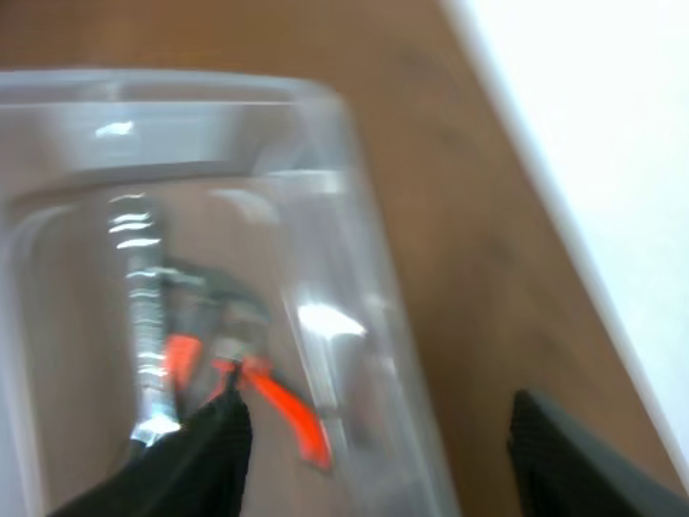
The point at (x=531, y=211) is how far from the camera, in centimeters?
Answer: About 42.7 cm.
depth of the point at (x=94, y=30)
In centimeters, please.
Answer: About 31.6 cm.
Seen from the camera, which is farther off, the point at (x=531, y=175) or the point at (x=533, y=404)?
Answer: The point at (x=531, y=175).
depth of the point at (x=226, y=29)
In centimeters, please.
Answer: About 35.4 cm.
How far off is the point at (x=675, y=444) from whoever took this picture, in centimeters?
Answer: About 41.7 cm.
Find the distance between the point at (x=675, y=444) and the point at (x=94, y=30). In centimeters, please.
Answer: About 58.8 cm.
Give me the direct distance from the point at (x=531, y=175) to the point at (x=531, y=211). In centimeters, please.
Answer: About 3.9 cm.
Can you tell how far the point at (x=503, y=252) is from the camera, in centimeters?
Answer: About 40.1 cm.
